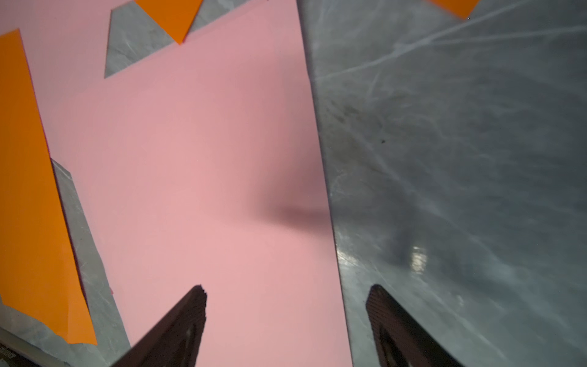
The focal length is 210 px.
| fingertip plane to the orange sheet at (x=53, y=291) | 9.3 cm |
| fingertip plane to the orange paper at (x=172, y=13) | 9.3 cm |
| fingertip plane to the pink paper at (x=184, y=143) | 7.4 cm |
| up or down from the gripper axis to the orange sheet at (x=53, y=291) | Down |
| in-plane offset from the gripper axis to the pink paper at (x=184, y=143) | Left 7.2 cm, up 4.5 cm |
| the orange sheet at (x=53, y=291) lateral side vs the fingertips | Left |
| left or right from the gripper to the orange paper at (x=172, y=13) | Left |
